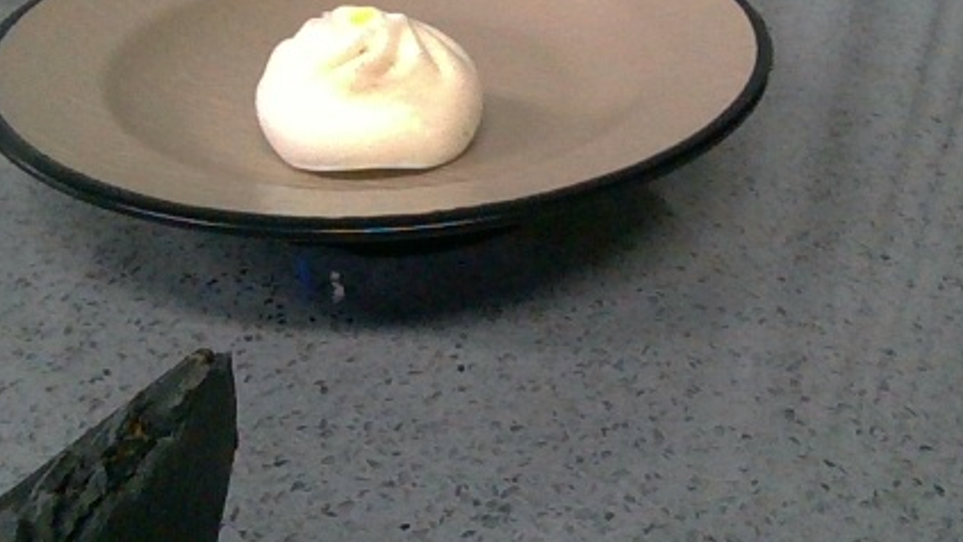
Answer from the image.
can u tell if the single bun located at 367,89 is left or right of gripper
Left

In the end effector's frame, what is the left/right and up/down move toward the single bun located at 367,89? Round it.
2 inches left, 1 inch down

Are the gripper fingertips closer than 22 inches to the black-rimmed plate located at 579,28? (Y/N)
Y

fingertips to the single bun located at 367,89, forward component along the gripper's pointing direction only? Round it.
~5 inches

